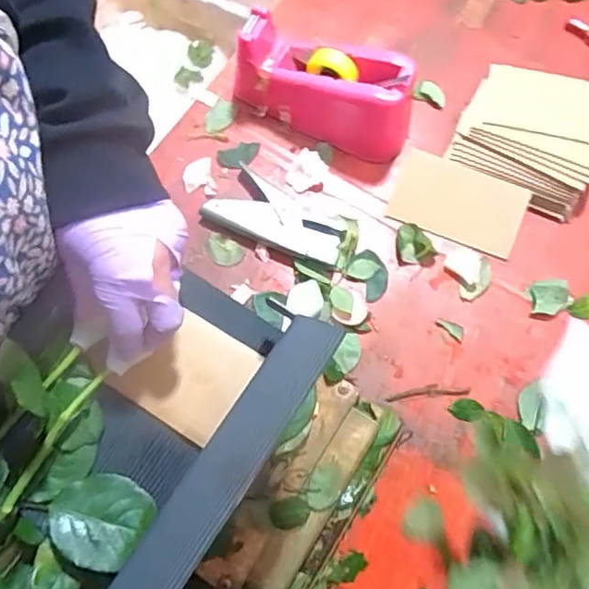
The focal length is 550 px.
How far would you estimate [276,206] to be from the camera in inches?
22.77

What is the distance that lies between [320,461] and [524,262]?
11.75 inches

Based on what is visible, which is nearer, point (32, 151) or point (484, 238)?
point (32, 151)

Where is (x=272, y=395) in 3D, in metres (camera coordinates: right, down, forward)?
(-0.013, 0.063, 0.359)

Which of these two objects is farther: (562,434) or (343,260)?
(343,260)

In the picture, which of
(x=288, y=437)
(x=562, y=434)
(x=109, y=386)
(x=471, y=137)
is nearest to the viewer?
(x=562, y=434)

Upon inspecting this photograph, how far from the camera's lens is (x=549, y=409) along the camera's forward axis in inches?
14.02

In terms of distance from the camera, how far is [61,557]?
1.310 feet

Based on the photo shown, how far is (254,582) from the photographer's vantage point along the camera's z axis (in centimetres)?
50.8

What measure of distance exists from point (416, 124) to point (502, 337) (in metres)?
0.269

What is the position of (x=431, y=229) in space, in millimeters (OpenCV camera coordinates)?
(151, -72, 596)

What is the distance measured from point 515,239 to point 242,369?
33.6 cm

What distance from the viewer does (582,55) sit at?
0.644 meters

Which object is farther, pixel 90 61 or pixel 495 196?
pixel 495 196

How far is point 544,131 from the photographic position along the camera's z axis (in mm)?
566

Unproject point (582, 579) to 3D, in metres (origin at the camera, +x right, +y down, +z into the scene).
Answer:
(0.154, 0.150, 0.302)

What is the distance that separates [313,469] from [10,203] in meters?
0.350

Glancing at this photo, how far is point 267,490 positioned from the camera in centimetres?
51.0

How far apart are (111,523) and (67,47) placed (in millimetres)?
326

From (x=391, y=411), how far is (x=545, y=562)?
228mm

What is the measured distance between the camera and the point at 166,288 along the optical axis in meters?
0.373

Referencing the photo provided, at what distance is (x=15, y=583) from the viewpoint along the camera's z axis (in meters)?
0.417

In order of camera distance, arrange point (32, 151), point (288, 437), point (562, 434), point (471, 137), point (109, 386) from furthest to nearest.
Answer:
point (471, 137) > point (288, 437) > point (109, 386) > point (562, 434) > point (32, 151)
